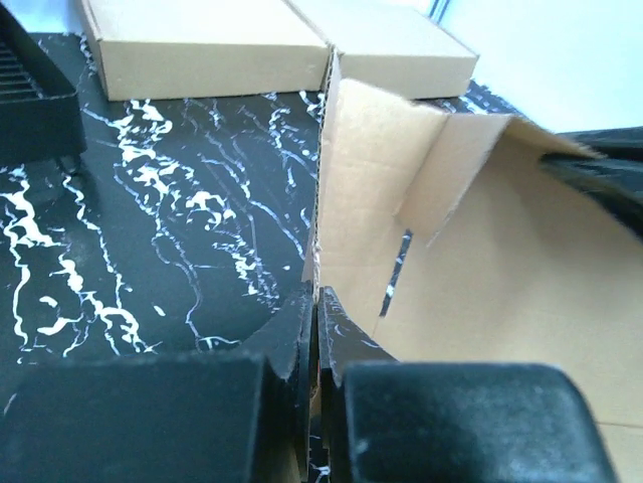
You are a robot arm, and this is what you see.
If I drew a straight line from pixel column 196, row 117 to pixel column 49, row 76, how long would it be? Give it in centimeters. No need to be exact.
13 cm.

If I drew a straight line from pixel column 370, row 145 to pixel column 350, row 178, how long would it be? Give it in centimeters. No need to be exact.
2 cm.

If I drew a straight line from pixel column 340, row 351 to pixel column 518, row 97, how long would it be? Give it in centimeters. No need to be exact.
75 cm.

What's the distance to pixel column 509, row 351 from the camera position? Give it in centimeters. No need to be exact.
24 cm.

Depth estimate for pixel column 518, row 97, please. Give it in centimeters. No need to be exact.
68 cm.

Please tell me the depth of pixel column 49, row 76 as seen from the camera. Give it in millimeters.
341 mm.

